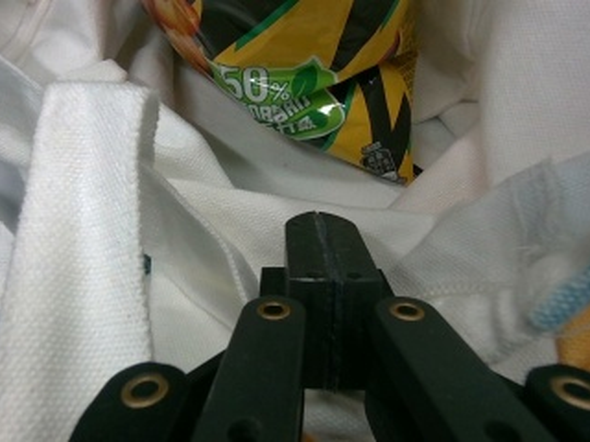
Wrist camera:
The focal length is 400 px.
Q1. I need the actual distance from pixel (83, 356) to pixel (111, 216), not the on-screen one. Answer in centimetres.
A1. around 3.4 cm

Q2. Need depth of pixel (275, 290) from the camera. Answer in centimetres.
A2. around 8.9 cm

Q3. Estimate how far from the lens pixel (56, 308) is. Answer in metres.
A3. around 0.086 m

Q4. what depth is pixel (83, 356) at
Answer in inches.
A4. around 3.4 in

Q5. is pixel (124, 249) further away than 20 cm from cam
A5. no

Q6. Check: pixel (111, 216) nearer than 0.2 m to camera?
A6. yes

